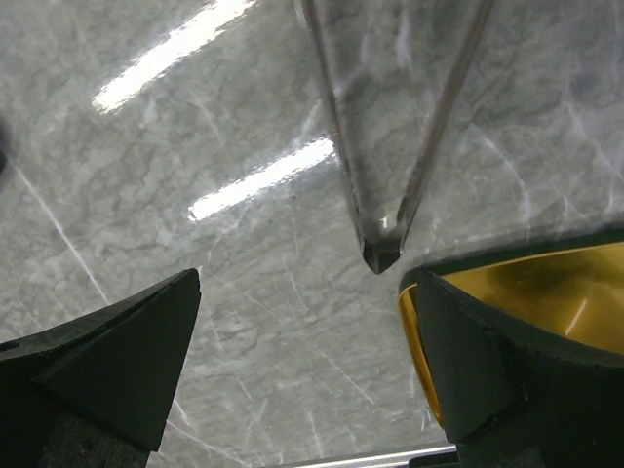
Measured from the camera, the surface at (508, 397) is 0.074 m away.
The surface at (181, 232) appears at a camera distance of 0.230 m.
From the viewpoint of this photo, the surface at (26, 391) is 0.064 m away.
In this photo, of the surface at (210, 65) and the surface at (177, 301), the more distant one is the surface at (210, 65).
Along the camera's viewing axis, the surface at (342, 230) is 0.217 m out.
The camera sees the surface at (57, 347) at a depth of 0.075 m.
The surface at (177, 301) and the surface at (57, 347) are 0.053 m apart.
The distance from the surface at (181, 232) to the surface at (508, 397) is 0.199 m.
